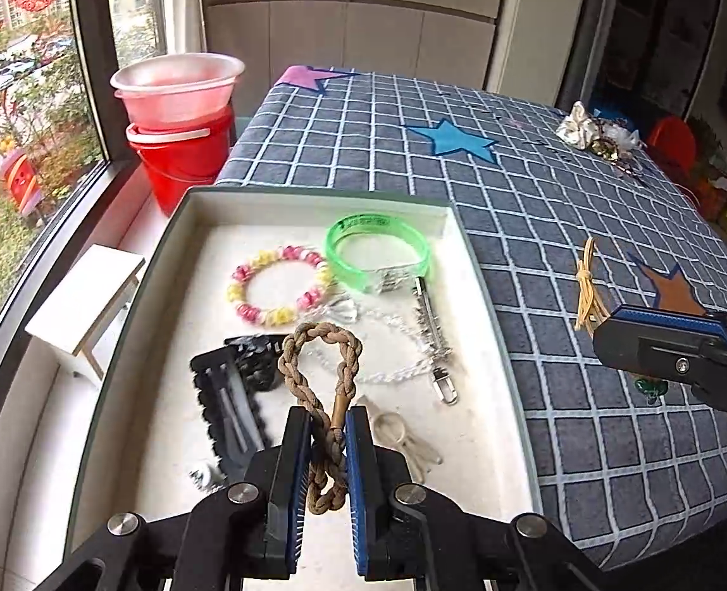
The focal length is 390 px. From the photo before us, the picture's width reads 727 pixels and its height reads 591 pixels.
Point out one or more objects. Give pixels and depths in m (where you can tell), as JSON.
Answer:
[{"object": "tray", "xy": [477, 278], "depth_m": 0.243}, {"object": "braided bracelet", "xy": [319, 367]}]

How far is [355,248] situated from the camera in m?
0.288

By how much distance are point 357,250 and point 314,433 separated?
0.610 feet

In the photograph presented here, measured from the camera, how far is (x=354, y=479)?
8.3 centimetres

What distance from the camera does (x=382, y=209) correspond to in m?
0.296

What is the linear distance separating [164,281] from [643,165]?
2.632 ft

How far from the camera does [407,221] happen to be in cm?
30.4

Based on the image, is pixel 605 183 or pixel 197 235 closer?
pixel 197 235

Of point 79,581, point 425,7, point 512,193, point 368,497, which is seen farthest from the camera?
point 425,7

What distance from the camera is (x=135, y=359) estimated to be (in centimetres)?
18.7

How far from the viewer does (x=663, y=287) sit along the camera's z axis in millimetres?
325

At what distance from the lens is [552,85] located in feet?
4.108

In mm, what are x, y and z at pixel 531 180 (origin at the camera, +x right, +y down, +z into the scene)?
(199, -137, 419)

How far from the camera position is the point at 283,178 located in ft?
1.155

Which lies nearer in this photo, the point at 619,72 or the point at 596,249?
the point at 596,249

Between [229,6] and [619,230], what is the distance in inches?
56.98

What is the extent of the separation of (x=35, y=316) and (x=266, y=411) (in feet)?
2.549

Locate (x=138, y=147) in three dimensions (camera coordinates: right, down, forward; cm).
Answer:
(-61.8, -42.7, 90.7)
